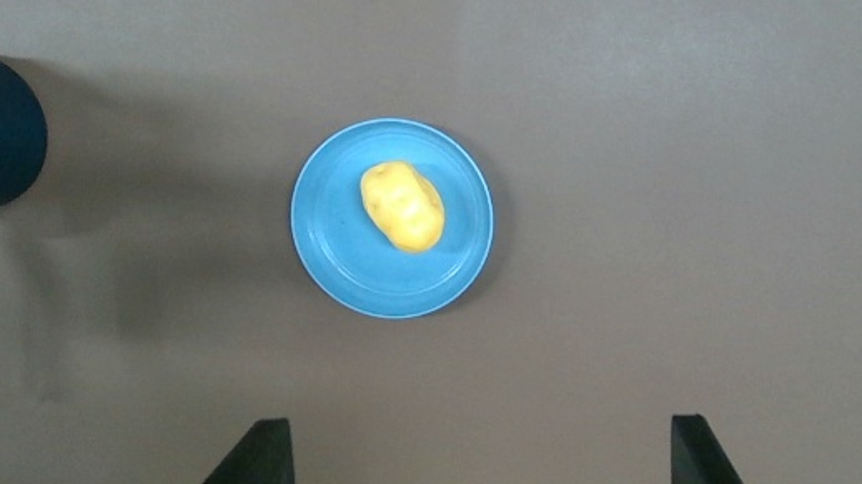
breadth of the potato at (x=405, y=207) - 6.4 cm
